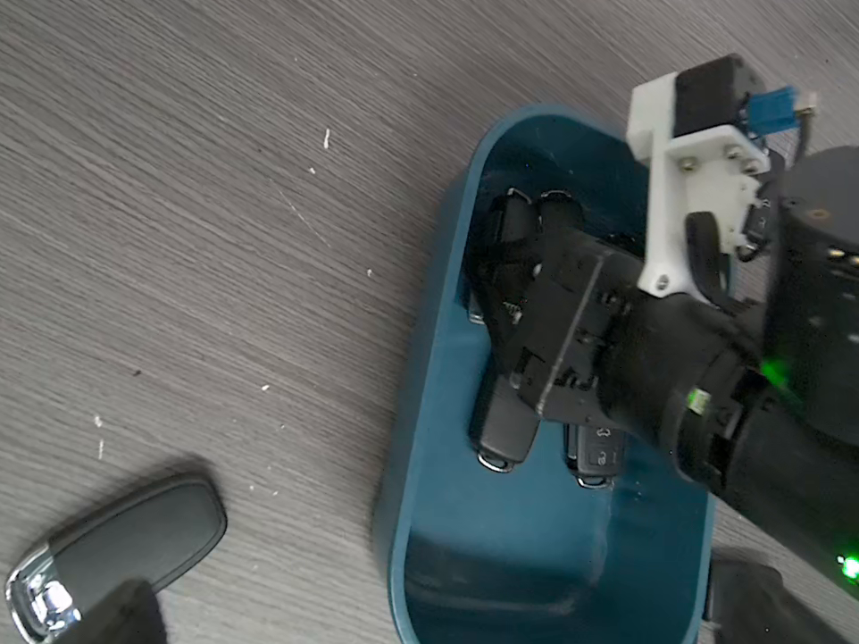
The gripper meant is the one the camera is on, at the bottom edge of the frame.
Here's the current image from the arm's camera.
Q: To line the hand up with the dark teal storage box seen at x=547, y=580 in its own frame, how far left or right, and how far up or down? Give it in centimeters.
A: Shift 6.2 cm right and 19.3 cm down.
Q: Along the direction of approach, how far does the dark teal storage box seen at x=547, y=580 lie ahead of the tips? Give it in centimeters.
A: 15.6 cm ahead.
